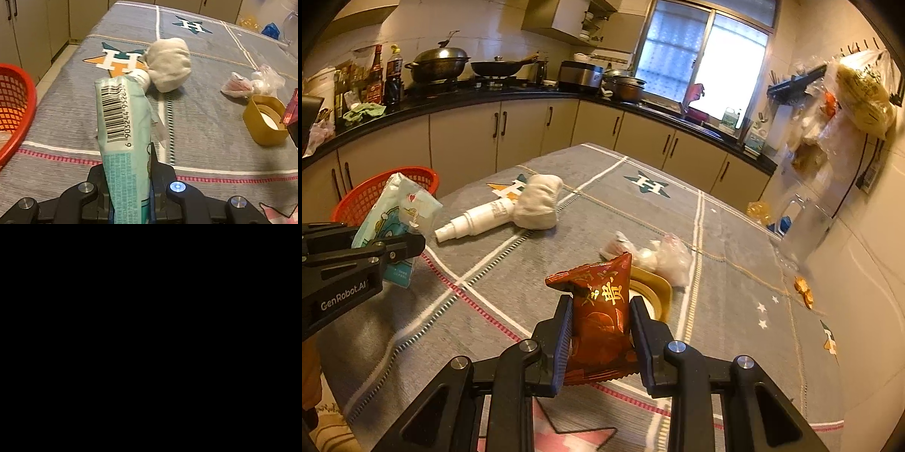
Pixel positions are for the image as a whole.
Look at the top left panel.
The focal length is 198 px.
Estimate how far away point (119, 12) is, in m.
0.472
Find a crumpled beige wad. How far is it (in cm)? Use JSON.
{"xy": [170, 63], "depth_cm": 22.4}
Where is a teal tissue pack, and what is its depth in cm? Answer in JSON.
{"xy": [125, 140], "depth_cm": 7.7}
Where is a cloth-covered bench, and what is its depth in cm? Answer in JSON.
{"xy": [213, 140], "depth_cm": 20.2}
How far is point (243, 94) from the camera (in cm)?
24.7
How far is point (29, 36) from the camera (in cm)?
106.5
